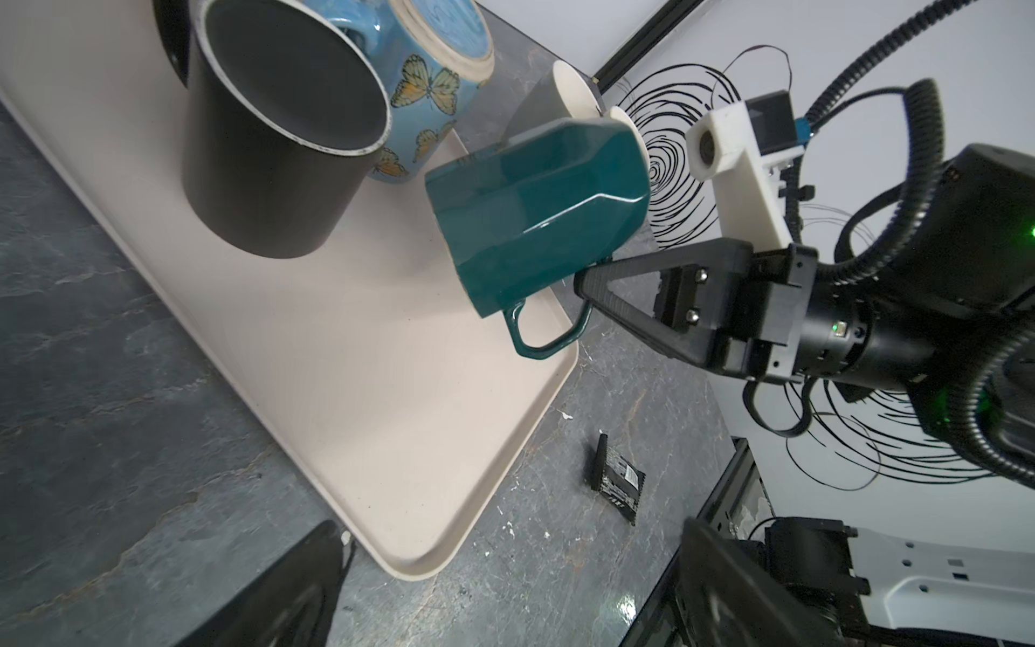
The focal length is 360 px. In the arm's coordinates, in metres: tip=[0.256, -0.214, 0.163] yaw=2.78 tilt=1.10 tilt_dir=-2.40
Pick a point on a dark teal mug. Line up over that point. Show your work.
Dark teal mug: pixel (540, 203)
Where the gripper would land: (322, 529)
Error right in the picture ~ 0.027 m
Error up in the picture ~ 0.131 m
Picture right, in the arm's axes = (cos(yaw), sin(yaw)) = (cos(2.78), sin(2.78)) = (-0.935, 0.354)
Picture up, in the arm's axes = (-sin(yaw), cos(yaw)) = (-0.354, -0.935)
Move = error right * picture right + error up * picture up = 0.027 * (-0.935, 0.354) + 0.131 * (-0.354, -0.935) = (-0.072, -0.113) m
New position = tip + move = (0.256, -0.214) + (-0.072, -0.113) = (0.184, -0.327) m
Length of the move = sqrt((-0.072)**2 + (-0.113)**2) = 0.134 m
Lined up before moving (within 0.02 m)? 0.134 >= 0.02, so no
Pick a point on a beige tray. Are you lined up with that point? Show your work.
Beige tray: pixel (390, 387)
Where the gripper would land: (322, 529)
Error right in the picture ~ 0.025 m
Error up in the picture ~ 0.080 m
Picture right, in the arm's axes = (cos(yaw), sin(yaw)) = (cos(2.78), sin(2.78)) = (-0.935, 0.354)
Picture up, in the arm's axes = (-sin(yaw), cos(yaw)) = (-0.354, -0.935)
Move = error right * picture right + error up * picture up = 0.025 * (-0.935, 0.354) + 0.080 * (-0.354, -0.935) = (-0.052, -0.066) m
New position = tip + move = (0.256, -0.214) + (-0.052, -0.066) = (0.204, -0.280) m
Length of the move = sqrt((-0.052)**2 + (-0.066)**2) = 0.084 m
Lined up (within 0.02 m)? 0.084 >= 0.02, so no
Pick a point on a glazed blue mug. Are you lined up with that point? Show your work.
Glazed blue mug: pixel (426, 41)
Where the gripper would land: (322, 529)
Error right in the picture ~ -0.029 m, ignoring height (the point only appears right of the landing spot because of the viewpoint)
Error up in the picture ~ 0.234 m
Picture right, in the arm's axes = (cos(yaw), sin(yaw)) = (cos(2.78), sin(2.78)) = (-0.935, 0.354)
Picture up, in the arm's axes = (-sin(yaw), cos(yaw)) = (-0.354, -0.935)
Move = error right * picture right + error up * picture up = -0.029 * (-0.935, 0.354) + 0.234 * (-0.354, -0.935) = (-0.056, -0.229) m
New position = tip + move = (0.256, -0.214) + (-0.056, -0.229) = (0.200, -0.443) m
Length of the move = sqrt((-0.056)**2 + (-0.229)**2) = 0.236 m
Lined up (within 0.02 m)? 0.236 >= 0.02, so no
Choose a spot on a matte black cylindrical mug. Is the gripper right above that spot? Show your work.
Matte black cylindrical mug: pixel (289, 115)
Where the gripper would land: (322, 529)
Error right in the picture ~ -0.074 m
Error up in the picture ~ 0.148 m
Picture right, in the arm's axes = (cos(yaw), sin(yaw)) = (cos(2.78), sin(2.78)) = (-0.935, 0.354)
Picture up, in the arm's axes = (-sin(yaw), cos(yaw)) = (-0.354, -0.935)
Move = error right * picture right + error up * picture up = -0.074 * (-0.935, 0.354) + 0.148 * (-0.354, -0.935) = (0.017, -0.165) m
New position = tip + move = (0.256, -0.214) + (0.017, -0.165) = (0.273, -0.379) m
Length of the move = sqrt(0.017**2 + (-0.165)**2) = 0.166 m
Lined up (within 0.02 m)? 0.166 >= 0.02, so no
